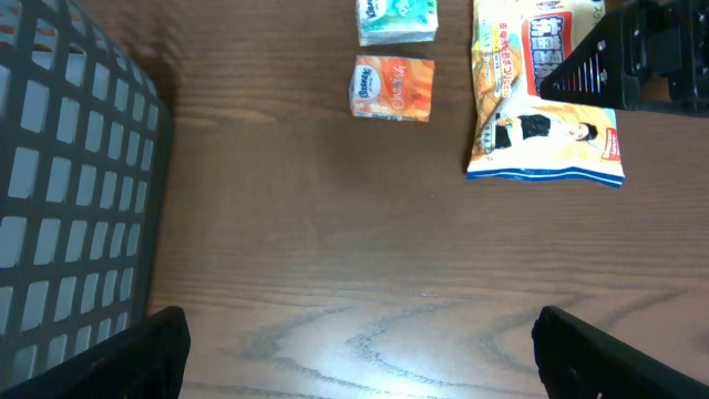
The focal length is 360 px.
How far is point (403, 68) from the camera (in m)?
0.33
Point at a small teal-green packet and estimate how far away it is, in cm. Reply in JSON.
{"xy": [394, 21], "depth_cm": 33.3}
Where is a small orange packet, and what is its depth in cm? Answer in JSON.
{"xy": [392, 81], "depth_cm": 32.8}
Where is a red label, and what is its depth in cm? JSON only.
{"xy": [547, 28], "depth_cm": 32.3}
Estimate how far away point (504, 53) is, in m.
0.32
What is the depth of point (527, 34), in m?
0.32
